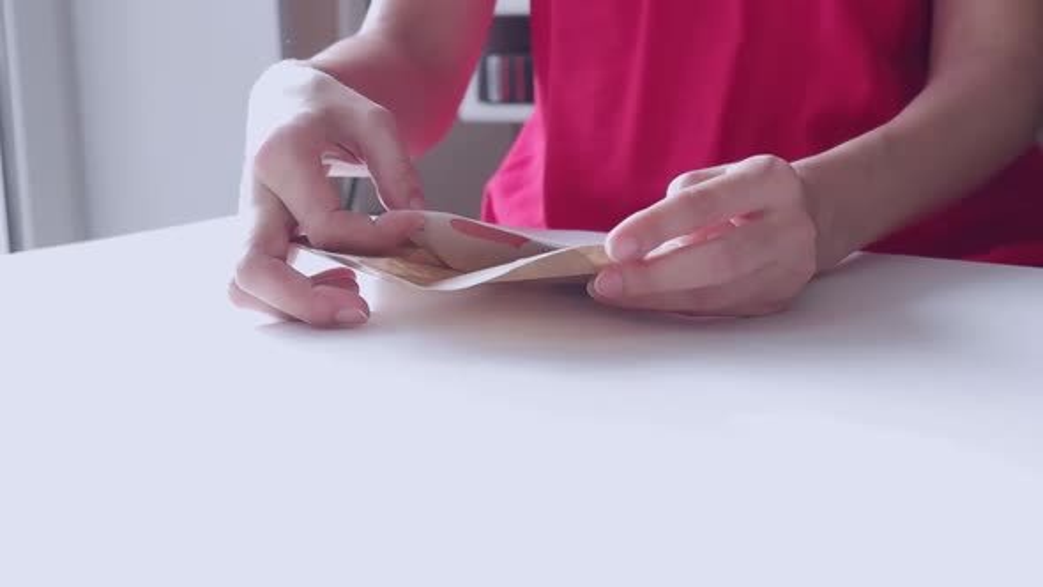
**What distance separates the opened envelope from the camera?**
About 89.0 centimetres.

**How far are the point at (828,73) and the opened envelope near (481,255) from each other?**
I'd say 38.2 centimetres.

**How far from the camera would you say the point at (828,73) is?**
I'd say 118.0 centimetres.

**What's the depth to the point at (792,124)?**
Close to 120.3 centimetres.

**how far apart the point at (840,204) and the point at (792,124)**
About 24.9 centimetres.

